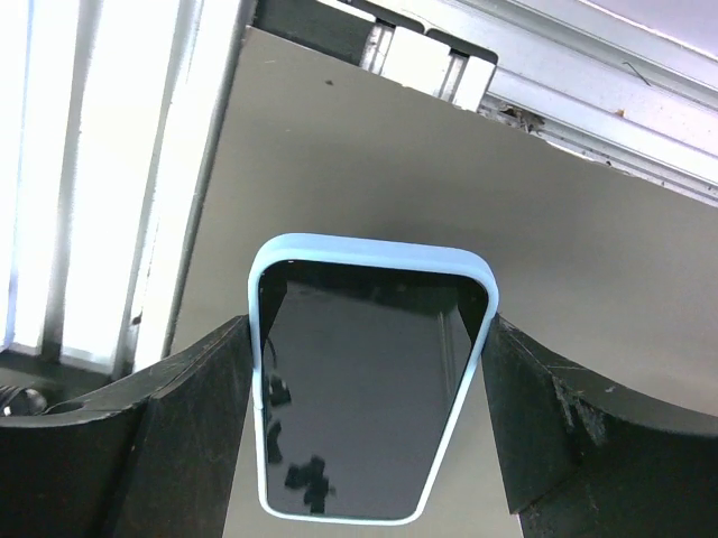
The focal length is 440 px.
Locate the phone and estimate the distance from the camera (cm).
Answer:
(365, 392), 15.6 cm

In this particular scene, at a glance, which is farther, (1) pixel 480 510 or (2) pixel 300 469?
(1) pixel 480 510

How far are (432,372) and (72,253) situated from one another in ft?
0.475

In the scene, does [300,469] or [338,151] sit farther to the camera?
[300,469]

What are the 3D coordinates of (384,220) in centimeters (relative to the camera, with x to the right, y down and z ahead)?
(0.7, -1.9, 16.6)

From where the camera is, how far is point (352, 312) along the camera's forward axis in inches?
5.30

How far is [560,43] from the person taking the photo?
0.594 ft

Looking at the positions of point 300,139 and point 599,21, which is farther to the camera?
point 599,21

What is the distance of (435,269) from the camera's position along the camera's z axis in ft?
0.412

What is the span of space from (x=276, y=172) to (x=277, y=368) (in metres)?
0.070

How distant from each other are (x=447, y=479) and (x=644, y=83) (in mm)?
202

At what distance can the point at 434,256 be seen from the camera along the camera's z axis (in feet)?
0.425

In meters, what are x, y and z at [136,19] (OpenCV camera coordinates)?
(-0.074, -0.082, 0.141)

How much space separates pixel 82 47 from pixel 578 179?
0.586ft

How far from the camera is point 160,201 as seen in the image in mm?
164

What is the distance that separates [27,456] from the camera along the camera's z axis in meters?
0.051

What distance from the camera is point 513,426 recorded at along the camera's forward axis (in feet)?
0.363

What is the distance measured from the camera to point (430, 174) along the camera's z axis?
0.527 feet
